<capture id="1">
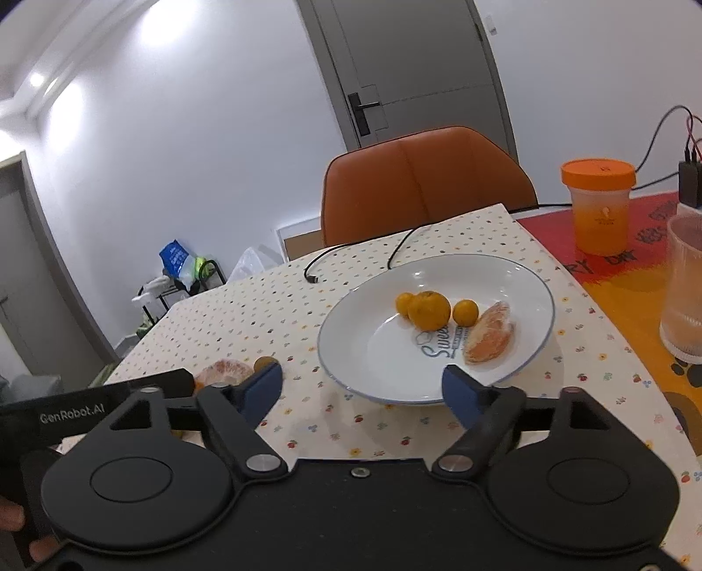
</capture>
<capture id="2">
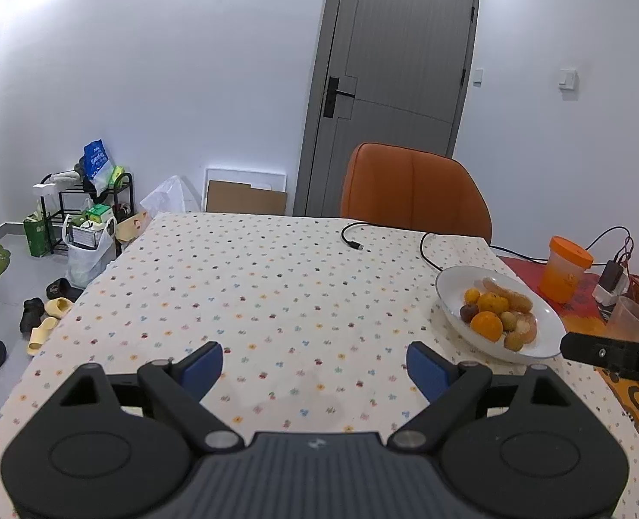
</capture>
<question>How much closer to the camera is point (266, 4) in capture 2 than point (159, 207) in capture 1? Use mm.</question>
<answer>485 millimetres</answer>
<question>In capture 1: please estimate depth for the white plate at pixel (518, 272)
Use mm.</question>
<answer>283 millimetres</answer>
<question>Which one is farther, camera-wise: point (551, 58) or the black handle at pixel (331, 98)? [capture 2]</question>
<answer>The black handle at pixel (331, 98)</answer>
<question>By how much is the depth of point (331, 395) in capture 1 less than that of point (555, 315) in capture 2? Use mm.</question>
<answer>95 millimetres</answer>
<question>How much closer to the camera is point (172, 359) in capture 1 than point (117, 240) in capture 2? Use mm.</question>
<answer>1049 millimetres</answer>
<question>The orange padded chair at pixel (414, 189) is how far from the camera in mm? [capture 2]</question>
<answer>788 millimetres</answer>
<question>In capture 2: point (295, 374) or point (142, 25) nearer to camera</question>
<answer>Point (295, 374)</answer>
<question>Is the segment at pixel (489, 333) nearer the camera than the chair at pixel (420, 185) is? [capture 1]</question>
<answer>Yep</answer>
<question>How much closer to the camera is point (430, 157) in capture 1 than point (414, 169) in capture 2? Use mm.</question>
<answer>117 millimetres</answer>
